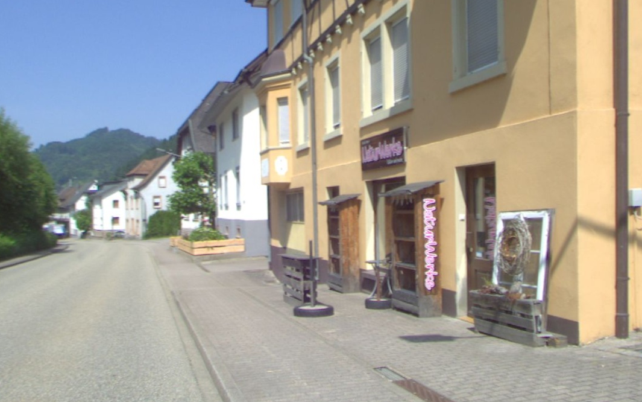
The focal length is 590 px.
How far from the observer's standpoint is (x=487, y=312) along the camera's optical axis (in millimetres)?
8198

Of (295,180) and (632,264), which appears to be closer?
(632,264)

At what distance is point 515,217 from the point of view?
7.23 metres

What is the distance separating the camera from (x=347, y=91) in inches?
510

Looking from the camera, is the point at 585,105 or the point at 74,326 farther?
the point at 74,326

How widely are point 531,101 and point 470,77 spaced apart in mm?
1613

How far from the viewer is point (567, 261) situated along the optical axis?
21.4ft

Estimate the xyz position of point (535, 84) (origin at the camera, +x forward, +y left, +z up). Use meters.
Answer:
(7.05, -2.41, 1.27)

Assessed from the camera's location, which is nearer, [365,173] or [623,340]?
[623,340]

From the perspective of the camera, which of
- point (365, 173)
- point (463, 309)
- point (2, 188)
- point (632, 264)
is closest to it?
point (632, 264)

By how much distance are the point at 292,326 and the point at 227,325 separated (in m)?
1.06

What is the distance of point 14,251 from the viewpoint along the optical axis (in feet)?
115

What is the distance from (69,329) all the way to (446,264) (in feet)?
19.4

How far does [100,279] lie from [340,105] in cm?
1094

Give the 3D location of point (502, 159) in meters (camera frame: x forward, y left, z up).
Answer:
(7.57, -2.21, 0.49)

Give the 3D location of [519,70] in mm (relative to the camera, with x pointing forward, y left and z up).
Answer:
(7381, -2333, 1490)

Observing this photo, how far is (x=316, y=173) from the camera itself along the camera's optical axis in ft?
49.1

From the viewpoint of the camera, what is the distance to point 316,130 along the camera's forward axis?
15.1 metres

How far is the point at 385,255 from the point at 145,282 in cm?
916

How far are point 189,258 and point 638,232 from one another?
2312cm

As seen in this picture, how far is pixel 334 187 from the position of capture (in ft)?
45.2

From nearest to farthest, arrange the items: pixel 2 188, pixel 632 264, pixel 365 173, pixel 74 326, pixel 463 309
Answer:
1. pixel 632 264
2. pixel 463 309
3. pixel 74 326
4. pixel 365 173
5. pixel 2 188

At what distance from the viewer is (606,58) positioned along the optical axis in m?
6.47
